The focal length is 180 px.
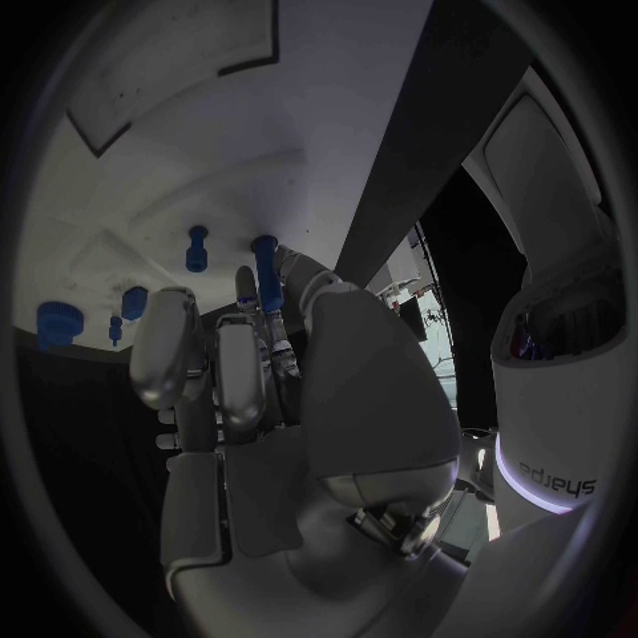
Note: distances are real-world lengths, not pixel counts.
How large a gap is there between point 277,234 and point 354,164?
2.81 inches

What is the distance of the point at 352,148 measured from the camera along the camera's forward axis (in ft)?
0.289

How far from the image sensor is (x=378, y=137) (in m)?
0.084

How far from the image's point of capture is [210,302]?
0.198 meters

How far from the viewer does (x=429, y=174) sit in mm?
125

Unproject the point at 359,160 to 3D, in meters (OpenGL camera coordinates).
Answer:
(0.030, 0.083, -0.098)

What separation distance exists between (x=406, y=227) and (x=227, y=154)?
0.218m

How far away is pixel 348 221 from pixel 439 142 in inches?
3.86

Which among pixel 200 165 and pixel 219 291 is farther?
pixel 219 291

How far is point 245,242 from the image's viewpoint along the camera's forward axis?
0.418 ft

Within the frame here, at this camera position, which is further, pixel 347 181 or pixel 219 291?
pixel 219 291

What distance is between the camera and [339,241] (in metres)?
0.185

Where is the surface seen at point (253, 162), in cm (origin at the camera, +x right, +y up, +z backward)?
(-3.1, 6.3, -7.5)

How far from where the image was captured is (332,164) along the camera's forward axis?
3.74 inches

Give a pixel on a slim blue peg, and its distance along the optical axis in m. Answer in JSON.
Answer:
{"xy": [266, 270], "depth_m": 0.125}

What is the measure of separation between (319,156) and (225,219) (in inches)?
2.57

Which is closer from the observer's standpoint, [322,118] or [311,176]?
[322,118]

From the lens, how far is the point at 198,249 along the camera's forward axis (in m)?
0.091
